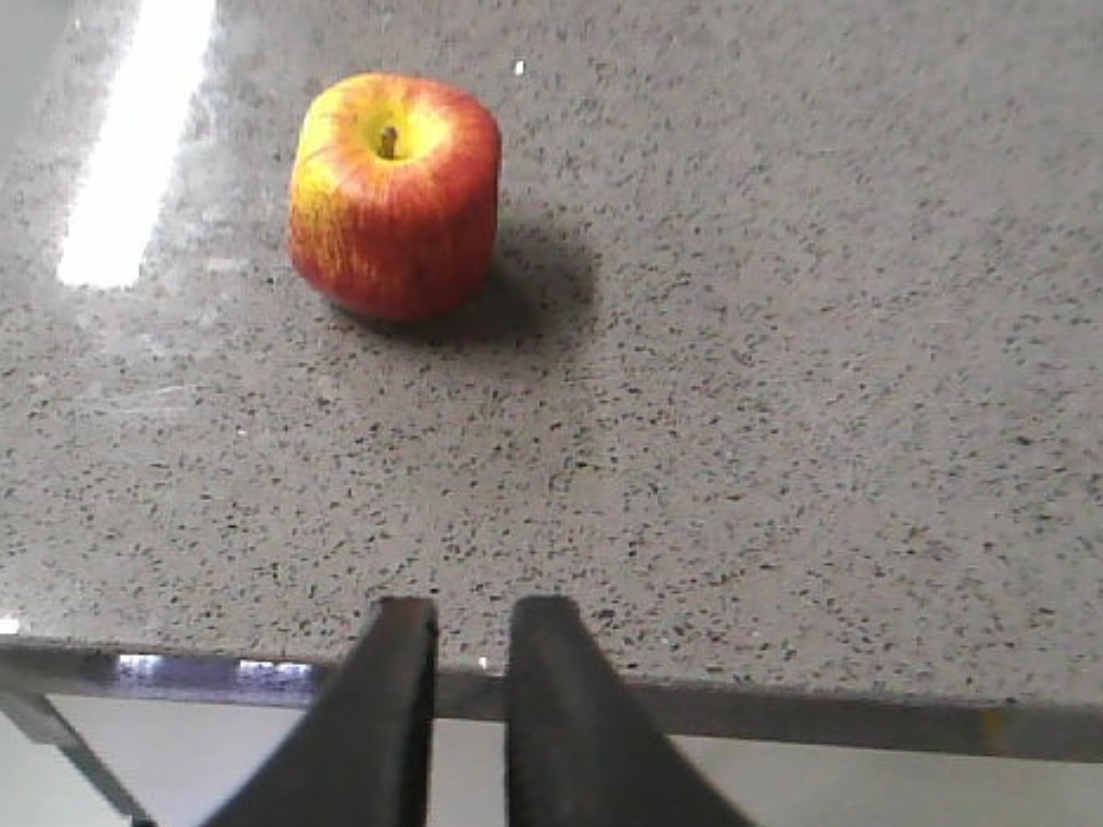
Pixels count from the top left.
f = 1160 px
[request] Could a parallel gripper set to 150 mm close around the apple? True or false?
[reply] true
